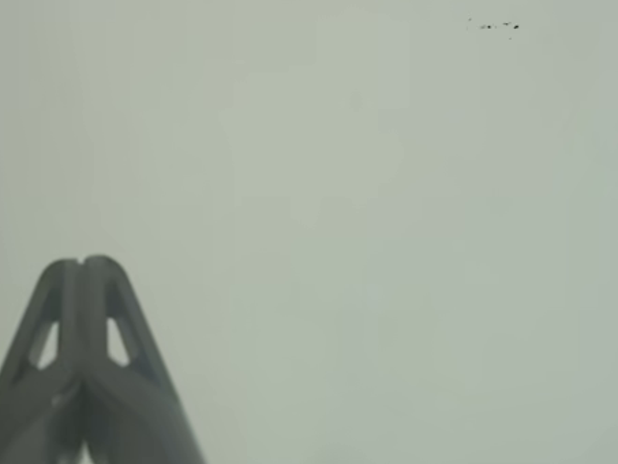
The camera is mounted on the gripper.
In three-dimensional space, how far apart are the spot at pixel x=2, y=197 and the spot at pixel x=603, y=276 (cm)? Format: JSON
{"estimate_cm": 58.0}

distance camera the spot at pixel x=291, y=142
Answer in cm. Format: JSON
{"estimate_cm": 60.2}

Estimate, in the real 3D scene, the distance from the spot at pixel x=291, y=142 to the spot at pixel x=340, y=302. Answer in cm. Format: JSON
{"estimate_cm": 18.2}

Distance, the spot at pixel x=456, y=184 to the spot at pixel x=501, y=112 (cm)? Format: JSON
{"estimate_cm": 7.2}

